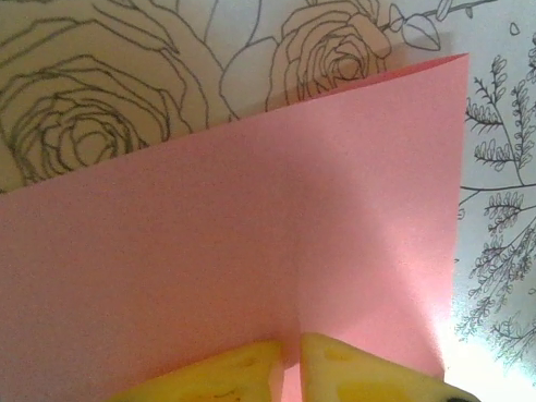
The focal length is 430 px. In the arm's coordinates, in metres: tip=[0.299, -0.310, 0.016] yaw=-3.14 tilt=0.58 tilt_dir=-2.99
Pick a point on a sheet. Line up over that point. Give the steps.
Sheet: pixel (256, 221)
Going straight down, the gripper lands at: (288, 355)
Gap right in the image ≈ -0.008 m
Gap up in the image ≈ 0.036 m
Image right, in the arm's axes = (cos(yaw), sin(yaw)) = (cos(-3.14), sin(-3.14)) = (-1.000, -0.002)
Image up, in the arm's axes = (-sin(yaw), cos(yaw)) = (0.002, -1.000)
Move = gap right * image right + gap up * image up = -0.008 * (-1.000, -0.002) + 0.036 * (0.002, -1.000) = (0.008, -0.036) m
New position = tip + move = (0.299, -0.310) + (0.008, -0.036) = (0.307, -0.346) m
Length of the move = sqrt(0.008^2 + (-0.036)^2) = 0.037 m
Lined up already (within 0.02 m)? 0.037 >= 0.02, so no
